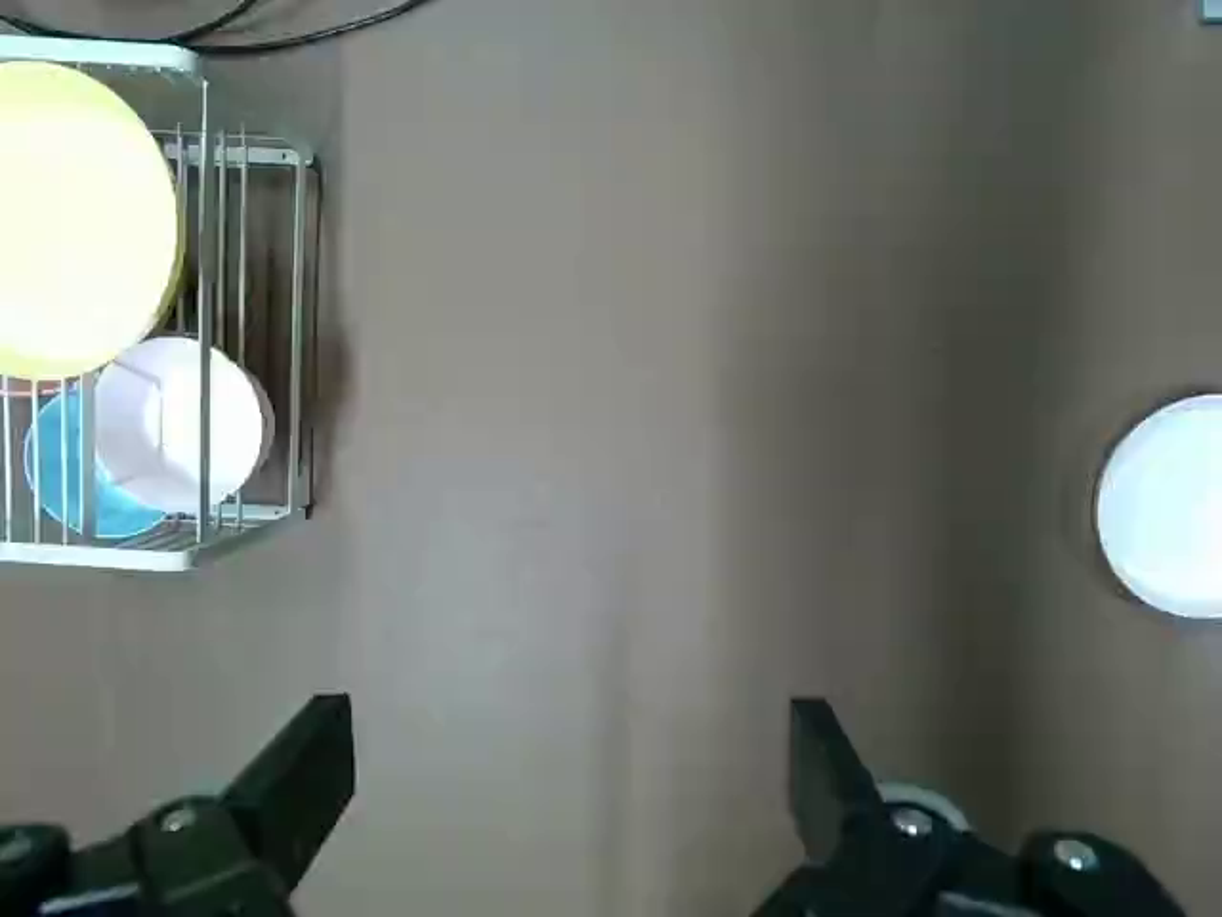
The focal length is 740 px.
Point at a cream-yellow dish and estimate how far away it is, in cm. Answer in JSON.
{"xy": [90, 234], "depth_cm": 44.6}
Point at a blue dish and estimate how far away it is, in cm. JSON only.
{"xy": [121, 516], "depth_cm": 56.3}
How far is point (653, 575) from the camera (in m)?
0.622
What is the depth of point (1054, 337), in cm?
60.7
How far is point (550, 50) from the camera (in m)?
0.596
